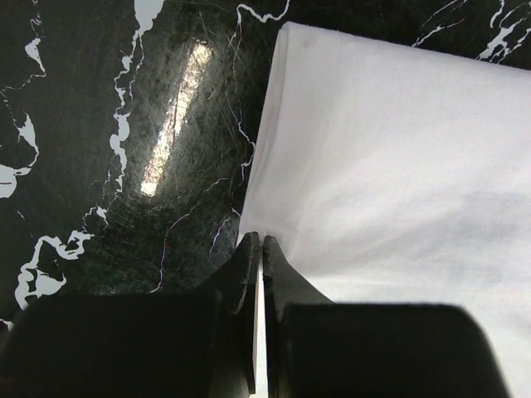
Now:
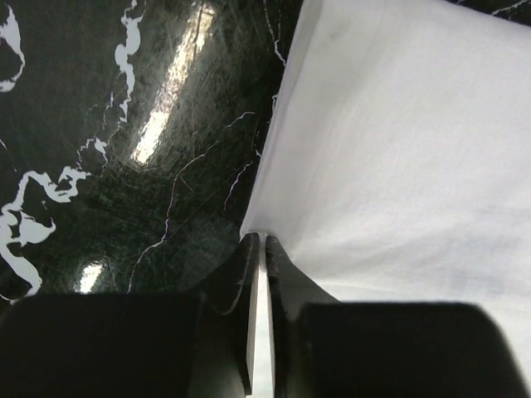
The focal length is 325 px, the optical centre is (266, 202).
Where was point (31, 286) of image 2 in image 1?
hidden
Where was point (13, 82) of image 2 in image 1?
[29, 168]
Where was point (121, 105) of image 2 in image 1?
[117, 179]
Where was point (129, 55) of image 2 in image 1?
[121, 142]
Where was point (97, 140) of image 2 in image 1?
[98, 208]
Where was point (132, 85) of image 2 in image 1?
[125, 164]
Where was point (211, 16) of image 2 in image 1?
[185, 108]
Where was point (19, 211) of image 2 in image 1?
[35, 269]
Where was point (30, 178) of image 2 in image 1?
[44, 242]
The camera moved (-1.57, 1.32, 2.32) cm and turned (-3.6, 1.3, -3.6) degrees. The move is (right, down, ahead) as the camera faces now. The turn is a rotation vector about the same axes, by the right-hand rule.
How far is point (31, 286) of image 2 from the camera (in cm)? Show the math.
In image 1: hidden, so can't triangulate
Depth ≈ 17.0 cm
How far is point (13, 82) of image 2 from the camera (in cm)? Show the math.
In image 1: (29, 168)
Lens distortion: small
Corrected for the turn = (29, 168) rotated by (3.6, -1.3, 3.6) degrees = (18, 131)
Parallax in y = 131 - 82 = 49 px
Pixels from centre = 131 - 202 = -71 px
Depth = (focal length × move down - pixels from centre × move ahead) / parallax = (325 × 1.32 - (-71) × 2.32) / 49 = (429 - (-164.72)) / 49 = 593.72 / 49 = 12.1 cm
